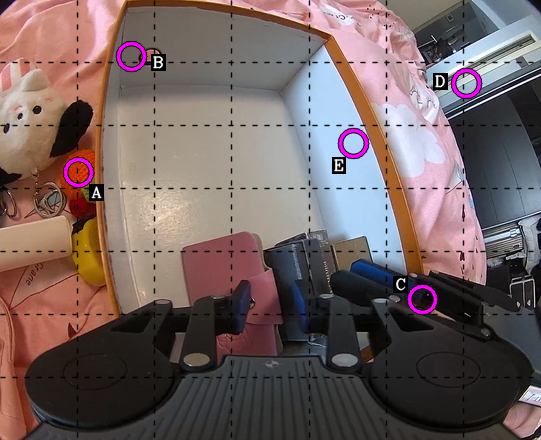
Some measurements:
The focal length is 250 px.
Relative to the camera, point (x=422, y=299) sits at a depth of 15 cm.
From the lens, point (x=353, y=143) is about 23 cm away.
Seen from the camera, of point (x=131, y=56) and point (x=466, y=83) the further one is point (x=466, y=83).
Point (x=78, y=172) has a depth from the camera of 14 cm.
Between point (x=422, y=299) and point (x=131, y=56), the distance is 32 cm.
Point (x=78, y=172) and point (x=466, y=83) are 219 cm apart.
